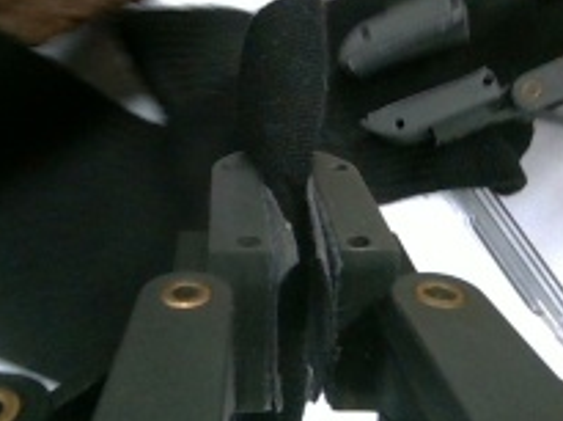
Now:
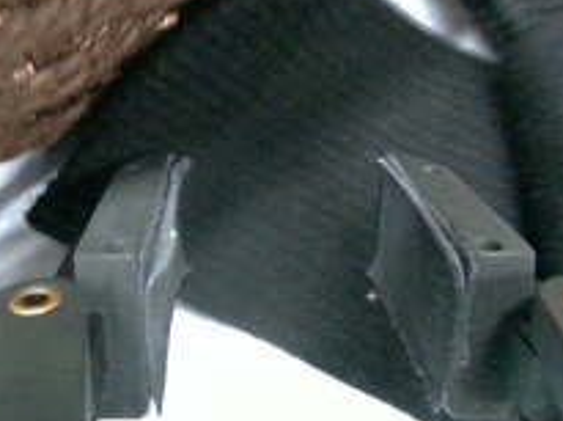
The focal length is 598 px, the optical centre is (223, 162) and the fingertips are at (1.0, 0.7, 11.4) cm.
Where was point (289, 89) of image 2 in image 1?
out of view
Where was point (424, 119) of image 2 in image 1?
[96, 167]
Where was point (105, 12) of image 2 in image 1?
out of view
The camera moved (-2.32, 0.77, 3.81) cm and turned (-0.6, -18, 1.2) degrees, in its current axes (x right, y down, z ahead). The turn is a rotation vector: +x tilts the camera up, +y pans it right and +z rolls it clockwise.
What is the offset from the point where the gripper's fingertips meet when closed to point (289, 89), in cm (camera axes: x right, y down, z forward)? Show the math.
Match in image 1: out of view, so can't triangulate
Estimated depth ≈ 10.2 cm
Right of the camera = (x - centre x) × depth / focal length = (289 - 223) × 10.2 / 598 = 1.1 cm
Down from the camera = (y - centre y) × depth / focal length = (89 - 162) × 10.2 / 598 = -1.2 cm
Offset = (right, down, depth) - fingertips = (1.1, -1.2, 10.2) - (1.0, 0.7, 11.4) = (0.1, -1.9, -1.2) cm
Would closing now pinch that exact spot? no
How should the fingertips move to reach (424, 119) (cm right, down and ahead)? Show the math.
Match in image 1: (96, 167)
Lens distortion: small
Corrected for the turn = (96, 167) rotated by (0.6, 18, -1.2) degrees = (286, 161)
Shift in x = 286 - 424 = -138 px
Pixels from centre = 286 - 223 = 63 px
Depth = (focal length × move right - pixels from centre × move ahead) / shift = (598 × (-2.32) - 63 × 3.81) / (-138) = (-1387.36 - 240.03) / (-138) = -1627.39 / (-138) = 11.8 cm
Right of the camera = (x - centre x) × depth / focal length = (424 - 223) × 11.8 / 598 = 4.0 cm
Down from the camera = (y - centre y) × depth / focal length = (119 - 162) × 11.8 / 598 = -0.8 cm
Offset = (right, down, depth) - fingertips = (4.0, -0.8, 11.8) - (1.0, 0.7, 11.4) = (3.0, -1.5, 0.4) cm
Would closing now pinch that exact spot? maybe
